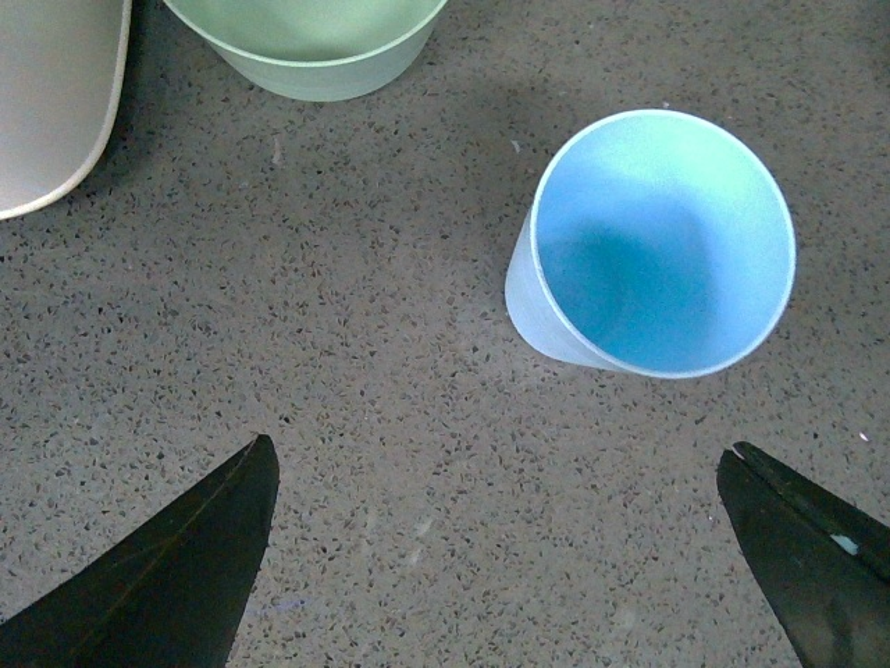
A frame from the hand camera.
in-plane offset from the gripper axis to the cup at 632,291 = right 2.7 inches, down 1.1 inches
